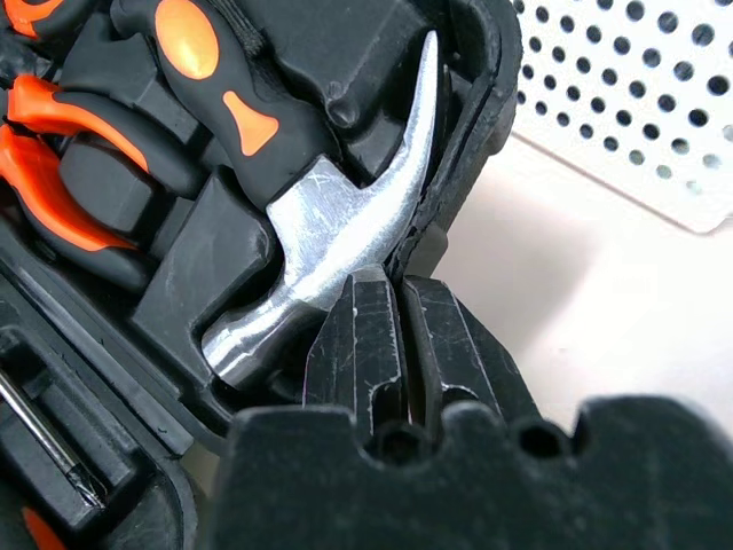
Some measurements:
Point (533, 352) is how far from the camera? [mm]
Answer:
187mm
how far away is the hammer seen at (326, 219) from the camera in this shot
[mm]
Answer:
124mm
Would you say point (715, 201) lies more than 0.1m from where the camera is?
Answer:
yes
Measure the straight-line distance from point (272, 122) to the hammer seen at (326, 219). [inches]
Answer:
1.3in
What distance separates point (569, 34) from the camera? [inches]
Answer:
7.8in
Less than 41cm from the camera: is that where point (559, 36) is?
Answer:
yes
